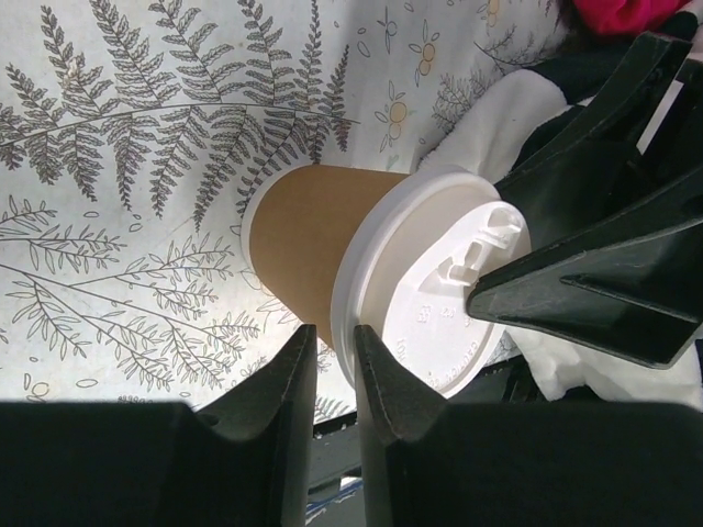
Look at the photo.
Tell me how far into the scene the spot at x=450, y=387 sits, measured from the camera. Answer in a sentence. The depth of the spot at x=450, y=387 is 181mm.
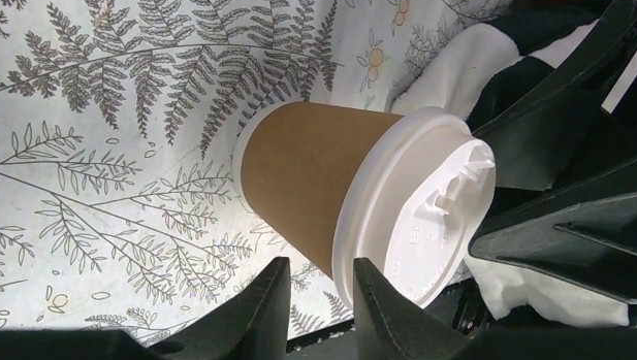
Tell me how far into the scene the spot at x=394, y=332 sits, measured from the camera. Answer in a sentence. The depth of the spot at x=394, y=332 is 79mm.
